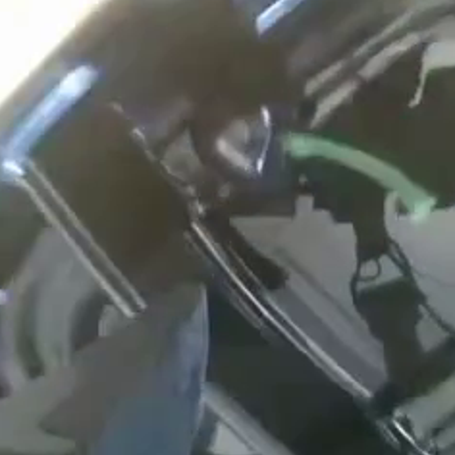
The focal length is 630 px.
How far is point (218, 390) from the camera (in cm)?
12.6
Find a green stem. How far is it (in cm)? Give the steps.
Position in the image: (305, 145)
Edge pixels: (289, 133), (430, 207)
Span in pixels = sqrt((430 - 289)^2 + (207 - 133)^2) = 159 px
Actual span: about 3.9 cm
Depth = focal length * actual span / span in pixels = 630 * 3.9 / 159 = 15.5 cm
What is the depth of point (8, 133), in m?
0.11
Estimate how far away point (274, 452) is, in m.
0.13
